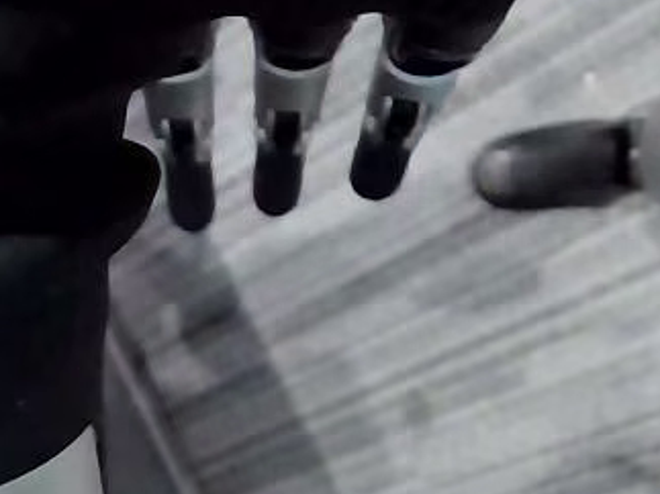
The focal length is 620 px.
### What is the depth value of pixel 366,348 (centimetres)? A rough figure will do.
Maybe 62cm.

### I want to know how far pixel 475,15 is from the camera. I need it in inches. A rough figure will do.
Close to 4in.

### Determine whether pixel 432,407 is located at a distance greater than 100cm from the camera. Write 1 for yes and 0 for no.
0

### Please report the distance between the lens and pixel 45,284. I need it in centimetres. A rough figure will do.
Depth: 6cm.

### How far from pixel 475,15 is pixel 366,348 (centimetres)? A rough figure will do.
They're about 53cm apart.

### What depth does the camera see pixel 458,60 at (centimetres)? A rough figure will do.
Close to 13cm.

